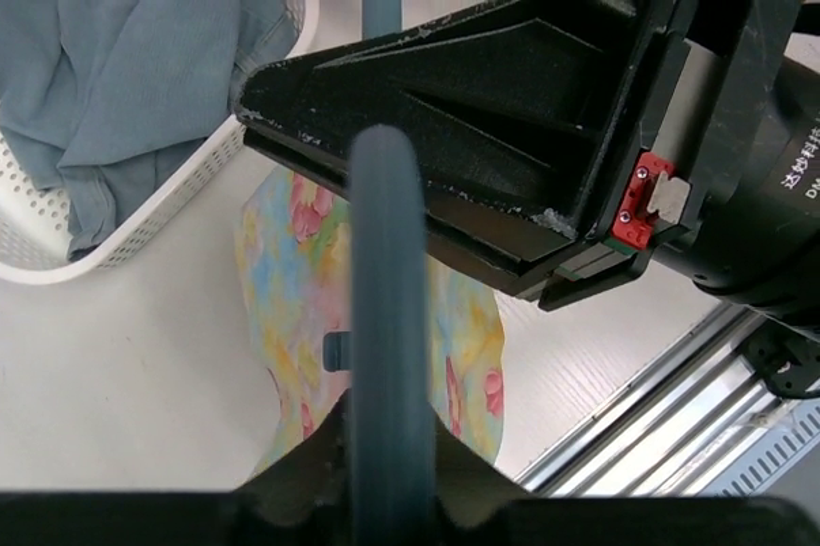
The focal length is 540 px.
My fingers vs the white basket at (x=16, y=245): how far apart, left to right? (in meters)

left 0.313 m

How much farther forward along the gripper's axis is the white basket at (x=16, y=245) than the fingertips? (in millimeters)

266 mm

